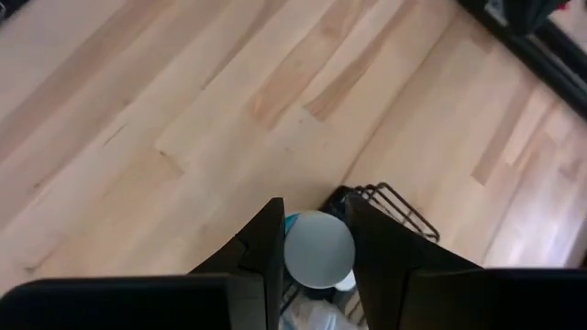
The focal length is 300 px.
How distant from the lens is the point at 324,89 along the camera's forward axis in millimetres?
365

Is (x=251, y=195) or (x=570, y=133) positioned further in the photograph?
(x=570, y=133)

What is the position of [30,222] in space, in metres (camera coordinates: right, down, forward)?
(-0.245, 0.056, 0.278)

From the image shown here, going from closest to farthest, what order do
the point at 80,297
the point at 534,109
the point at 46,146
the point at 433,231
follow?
the point at 80,297 → the point at 46,146 → the point at 433,231 → the point at 534,109

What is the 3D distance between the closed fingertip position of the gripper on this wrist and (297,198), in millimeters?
231

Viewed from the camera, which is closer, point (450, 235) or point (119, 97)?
point (119, 97)

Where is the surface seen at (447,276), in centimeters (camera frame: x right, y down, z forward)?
(2.6, 1.9, 4.9)

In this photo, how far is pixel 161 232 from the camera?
302 mm

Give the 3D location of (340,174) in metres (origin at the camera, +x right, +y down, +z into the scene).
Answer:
(0.058, 0.014, 0.354)

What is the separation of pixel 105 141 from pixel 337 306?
0.299 metres

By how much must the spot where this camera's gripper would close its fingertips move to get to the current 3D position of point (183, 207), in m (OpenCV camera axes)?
(-0.123, 0.028, 0.201)

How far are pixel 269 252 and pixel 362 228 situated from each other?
31 millimetres

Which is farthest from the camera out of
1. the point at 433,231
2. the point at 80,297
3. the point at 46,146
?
the point at 433,231

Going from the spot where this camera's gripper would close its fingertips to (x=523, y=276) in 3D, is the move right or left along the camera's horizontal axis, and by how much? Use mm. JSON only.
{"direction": "right", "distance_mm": 18}

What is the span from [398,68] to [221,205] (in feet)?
0.933

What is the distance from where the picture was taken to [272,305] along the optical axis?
0.235ft

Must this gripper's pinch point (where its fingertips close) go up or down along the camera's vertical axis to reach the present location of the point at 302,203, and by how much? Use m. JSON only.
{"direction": "down", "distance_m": 0.028}

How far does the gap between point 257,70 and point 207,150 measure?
0.111 metres

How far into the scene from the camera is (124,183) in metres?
0.300

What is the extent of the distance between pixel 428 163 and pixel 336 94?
149 millimetres

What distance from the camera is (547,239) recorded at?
41.0 cm

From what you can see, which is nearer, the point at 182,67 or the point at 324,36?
the point at 182,67

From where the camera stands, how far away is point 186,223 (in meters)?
0.309

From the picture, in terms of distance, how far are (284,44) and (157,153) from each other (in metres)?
0.194

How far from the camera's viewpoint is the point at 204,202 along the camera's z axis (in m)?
0.316

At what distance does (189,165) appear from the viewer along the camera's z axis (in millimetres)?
317

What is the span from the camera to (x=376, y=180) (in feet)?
1.194
